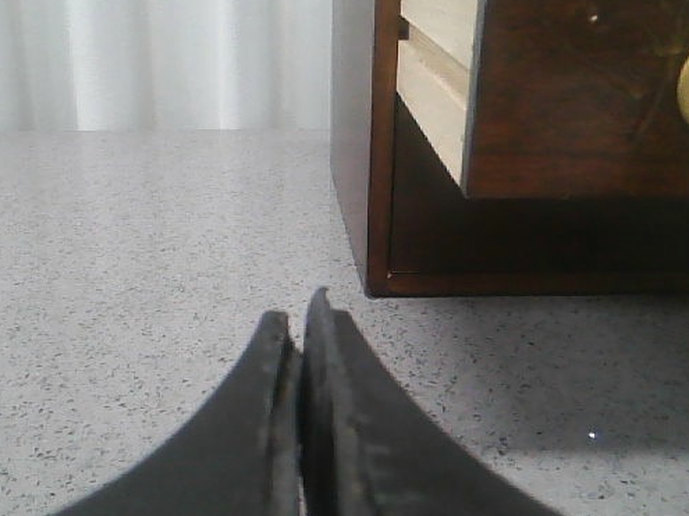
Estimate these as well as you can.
Input: Less than 0.2 m from the camera: is that where the cabinet seen at (365, 111) is? Yes or no?
Output: no
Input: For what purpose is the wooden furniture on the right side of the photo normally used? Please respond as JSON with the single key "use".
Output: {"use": "storing items"}
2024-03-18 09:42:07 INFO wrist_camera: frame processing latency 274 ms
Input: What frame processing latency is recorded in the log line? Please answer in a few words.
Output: 274 ms
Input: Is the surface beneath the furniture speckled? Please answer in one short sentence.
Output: Yes, the surface is speckled.
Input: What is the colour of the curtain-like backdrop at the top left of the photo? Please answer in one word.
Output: White
Input: Is the point at (645, 358) further away from the camera than the open drawer seen at (585, 67)? Yes or no?
Output: yes
